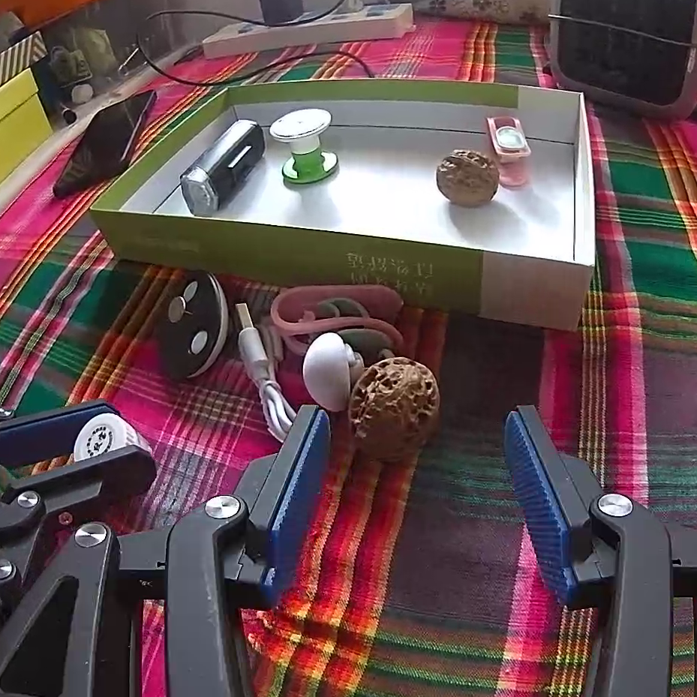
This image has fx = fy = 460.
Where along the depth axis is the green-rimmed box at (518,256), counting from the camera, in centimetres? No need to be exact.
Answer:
~15 centimetres
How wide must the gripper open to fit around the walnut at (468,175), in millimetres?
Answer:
~29 millimetres
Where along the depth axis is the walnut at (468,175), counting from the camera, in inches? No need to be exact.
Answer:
~8 inches
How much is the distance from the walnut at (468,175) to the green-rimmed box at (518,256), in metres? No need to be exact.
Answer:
~0.07 metres
